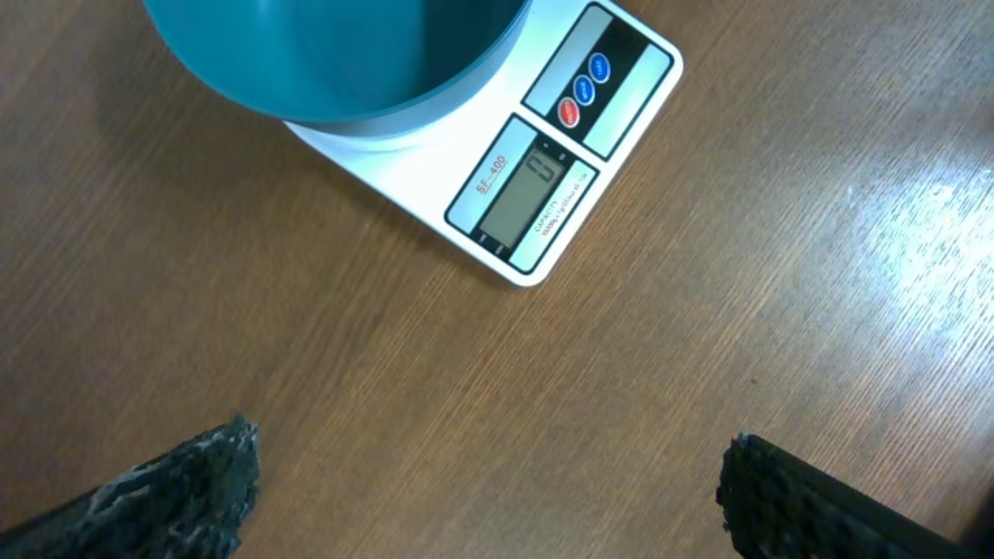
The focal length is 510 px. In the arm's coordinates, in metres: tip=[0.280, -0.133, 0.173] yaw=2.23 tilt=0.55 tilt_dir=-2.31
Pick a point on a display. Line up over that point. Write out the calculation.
Display: pixel (533, 180)
Where the gripper would land: (531, 370)
Gap right in the image ~ 0.002 m
Gap up in the image ~ 0.101 m
Image right, in the arm's axes = (cos(yaw), sin(yaw)) = (cos(2.23), sin(2.23)) = (-0.612, 0.790)
Image up, in the arm's axes = (-sin(yaw), cos(yaw)) = (-0.790, -0.612)
Move = gap right * image right + gap up * image up = 0.002 * (-0.612, 0.790) + 0.101 * (-0.790, -0.612) = (-0.081, -0.060) m
New position = tip + move = (0.280, -0.133) + (-0.081, -0.060) = (0.199, -0.193) m
Distance to move = sqrt((-0.081)**2 + (-0.060)**2) = 0.101 m
Lined up before the move (within 0.02 m)? 0.101 >= 0.02, so no
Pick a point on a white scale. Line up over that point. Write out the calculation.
White scale: pixel (499, 173)
Where the gripper would land: (531, 370)
Gap right in the image ~ -0.016 m
Gap up in the image ~ 0.105 m
Image right, in the arm's axes = (cos(yaw), sin(yaw)) = (cos(2.23), sin(2.23)) = (-0.612, 0.790)
Image up, in the arm's axes = (-sin(yaw), cos(yaw)) = (-0.790, -0.612)
Move = gap right * image right + gap up * image up = -0.016 * (-0.612, 0.790) + 0.105 * (-0.790, -0.612) = (-0.073, -0.077) m
New position = tip + move = (0.280, -0.133) + (-0.073, -0.077) = (0.207, -0.210) m
Distance to move = sqrt((-0.073)**2 + (-0.077)**2) = 0.106 m
Lined up before the move (within 0.02 m)? 0.106 >= 0.02, so no
